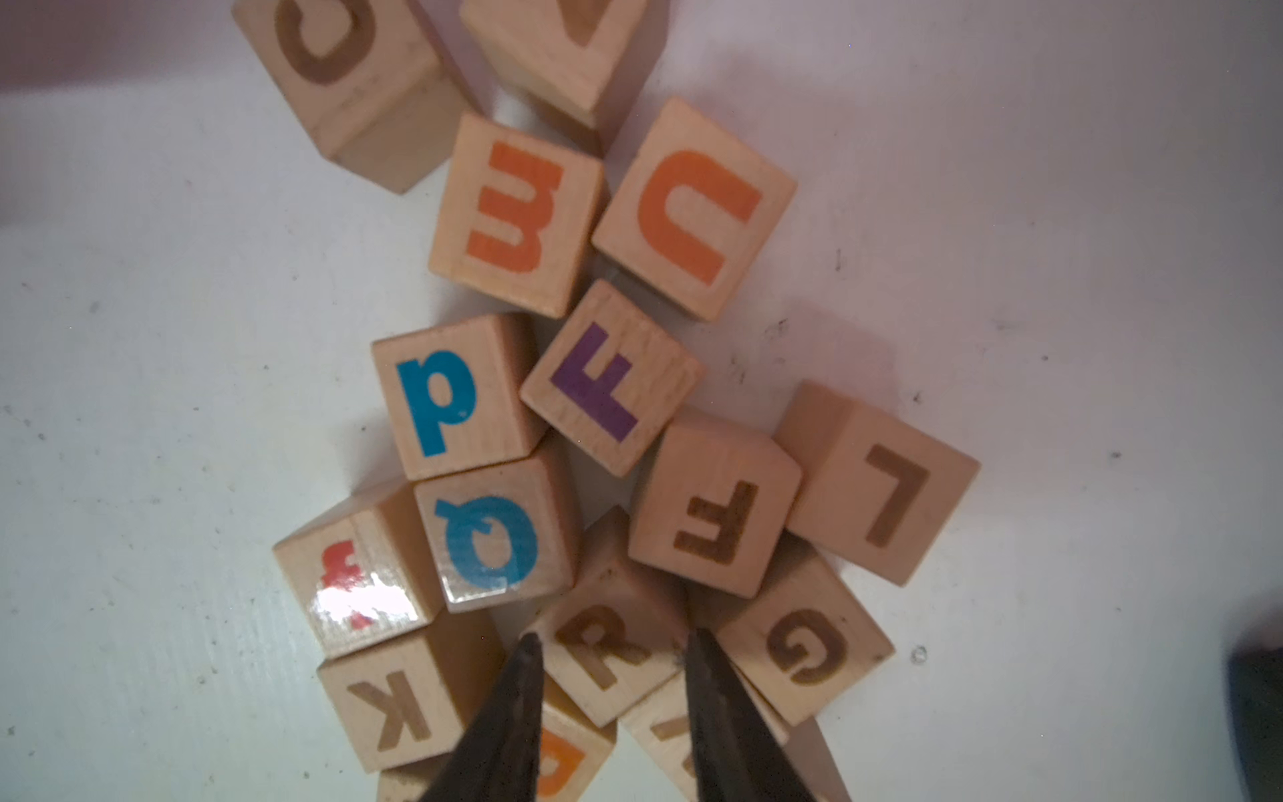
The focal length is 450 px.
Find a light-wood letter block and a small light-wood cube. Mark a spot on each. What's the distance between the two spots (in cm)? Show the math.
Light-wood letter block: at (612, 379), depth ≈ 9.5 cm
Small light-wood cube: at (884, 486), depth ≈ 9.5 cm
Offset across the image ≈ 6.1 cm
Depth offset = 9.5 - 9.5 = 0.0 cm
Distance = sqrt(offset across the image^2 + depth offset^2) = sqrt(6.1^2 + 0.0^2) = 6.1 cm
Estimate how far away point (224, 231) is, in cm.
12.1
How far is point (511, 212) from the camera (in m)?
0.090
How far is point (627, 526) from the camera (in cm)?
11.9
